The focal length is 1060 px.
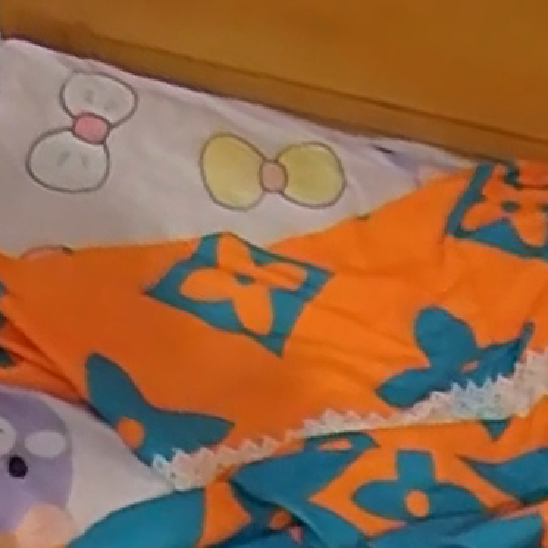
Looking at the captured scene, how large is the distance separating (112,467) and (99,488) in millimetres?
23

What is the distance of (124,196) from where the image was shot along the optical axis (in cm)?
109.9

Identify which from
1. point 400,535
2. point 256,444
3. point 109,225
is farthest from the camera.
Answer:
point 109,225

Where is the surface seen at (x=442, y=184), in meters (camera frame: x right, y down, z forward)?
(0.173, -0.092, 1.126)

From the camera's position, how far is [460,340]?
99.2 centimetres

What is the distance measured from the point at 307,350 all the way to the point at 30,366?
0.828 feet

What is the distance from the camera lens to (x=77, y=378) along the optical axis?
0.906 meters

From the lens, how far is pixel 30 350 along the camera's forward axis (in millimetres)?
909

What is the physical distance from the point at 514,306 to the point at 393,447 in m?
0.219

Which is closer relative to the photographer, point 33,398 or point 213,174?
point 33,398

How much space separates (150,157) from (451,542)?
21.18 inches

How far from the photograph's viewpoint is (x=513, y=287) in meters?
1.027

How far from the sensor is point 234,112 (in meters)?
1.173

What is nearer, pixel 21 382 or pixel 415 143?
pixel 21 382

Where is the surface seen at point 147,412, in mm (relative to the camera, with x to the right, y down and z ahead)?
(-109, 119, 904)

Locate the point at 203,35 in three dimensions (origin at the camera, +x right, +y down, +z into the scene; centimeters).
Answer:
(-7.9, -26.0, 117.9)

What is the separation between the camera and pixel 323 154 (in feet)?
3.743

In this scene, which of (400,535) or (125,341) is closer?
(400,535)

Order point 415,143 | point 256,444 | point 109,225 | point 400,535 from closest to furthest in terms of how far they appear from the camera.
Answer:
point 400,535 → point 256,444 → point 109,225 → point 415,143

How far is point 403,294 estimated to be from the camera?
1.025 meters

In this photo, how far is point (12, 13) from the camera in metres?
1.204

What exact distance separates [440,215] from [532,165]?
12.7cm

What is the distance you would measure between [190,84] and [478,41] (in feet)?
1.029
